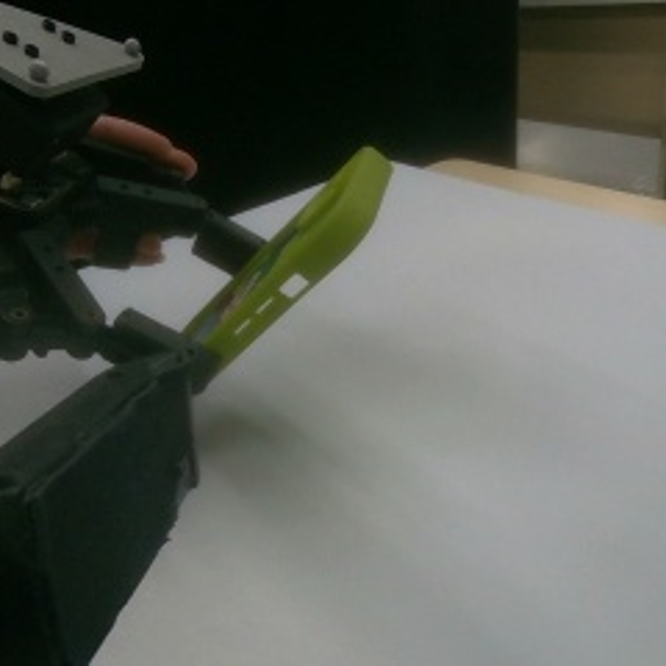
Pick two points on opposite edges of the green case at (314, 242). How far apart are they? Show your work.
True size ≈ 10.2 cm
Edge pixels: (206, 351), (392, 165)
Size in the image = √((392 − 206)² + (351 − 165)²) = 263 px
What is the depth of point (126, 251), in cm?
28.4
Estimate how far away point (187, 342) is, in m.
0.223
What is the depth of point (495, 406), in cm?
30.1
